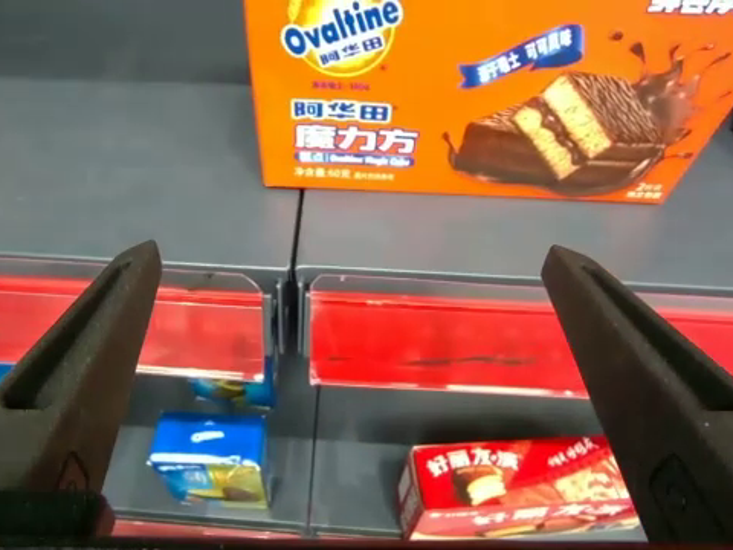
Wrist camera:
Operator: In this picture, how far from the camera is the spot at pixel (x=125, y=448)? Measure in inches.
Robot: 19.5 inches.
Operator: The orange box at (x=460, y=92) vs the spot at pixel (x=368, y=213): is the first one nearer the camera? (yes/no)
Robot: Yes.
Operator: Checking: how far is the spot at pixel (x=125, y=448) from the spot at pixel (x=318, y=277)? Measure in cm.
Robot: 42.5 centimetres.
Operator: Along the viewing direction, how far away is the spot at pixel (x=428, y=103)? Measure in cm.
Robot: 18.2 centimetres.
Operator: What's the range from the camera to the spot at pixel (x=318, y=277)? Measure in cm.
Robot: 18.7 centimetres.
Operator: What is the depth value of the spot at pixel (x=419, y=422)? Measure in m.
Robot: 0.542 metres.
